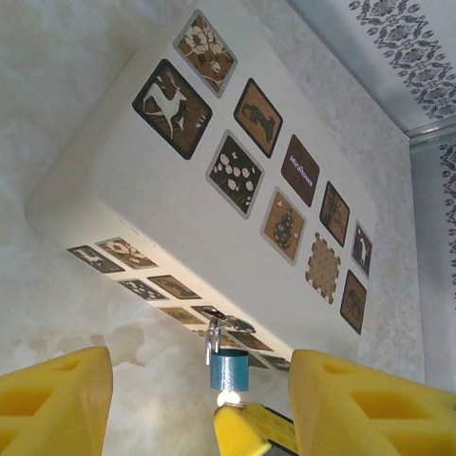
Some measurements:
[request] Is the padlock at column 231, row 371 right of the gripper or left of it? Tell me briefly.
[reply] I'm going with right.
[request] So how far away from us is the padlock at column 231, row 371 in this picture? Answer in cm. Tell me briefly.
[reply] Estimated at 23.3 centimetres.
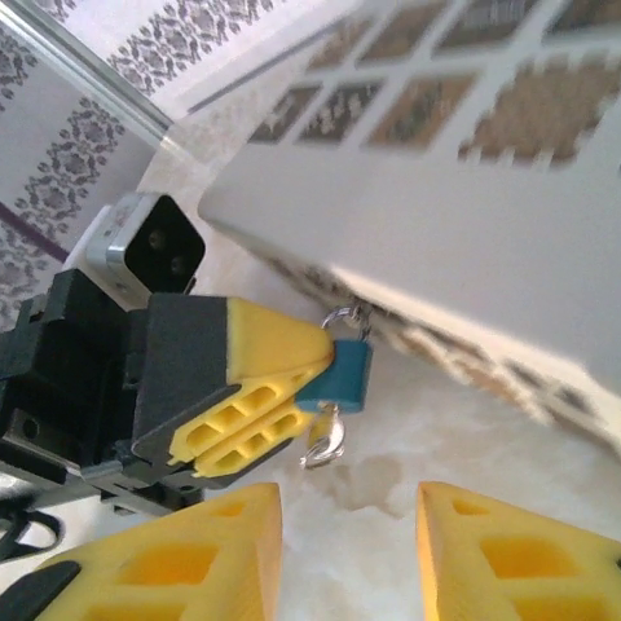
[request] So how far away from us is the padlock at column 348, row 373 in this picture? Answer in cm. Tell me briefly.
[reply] Estimated at 17.6 centimetres.
